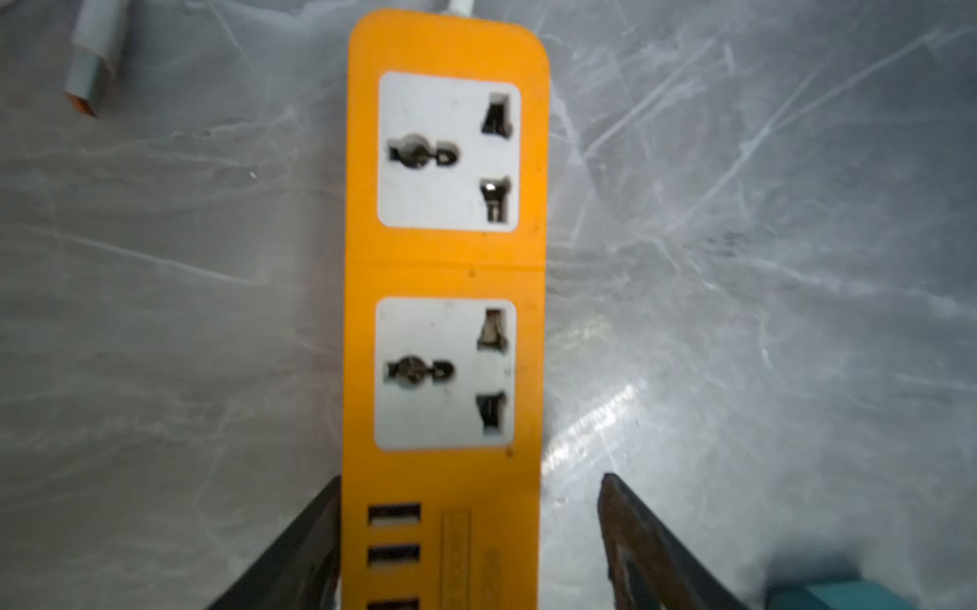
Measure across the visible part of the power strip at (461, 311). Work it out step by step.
Physical size ≈ 4.8 cm
Edges: (345, 309), (544, 313)
Apparent size = √((544 - 345)² + (313 - 309)²) = 199 px
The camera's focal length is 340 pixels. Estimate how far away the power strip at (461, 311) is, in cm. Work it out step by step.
Depth = focal length × physical size / apparent size = 340 × 4.8 / 199 = 8.2 cm
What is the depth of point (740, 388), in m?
0.127
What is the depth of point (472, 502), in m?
0.084
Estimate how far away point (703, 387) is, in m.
0.125
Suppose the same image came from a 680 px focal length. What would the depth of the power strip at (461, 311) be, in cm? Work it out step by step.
Depth = focal length × physical size / apparent size = 680 × 4.8 / 199 = 16.4 cm
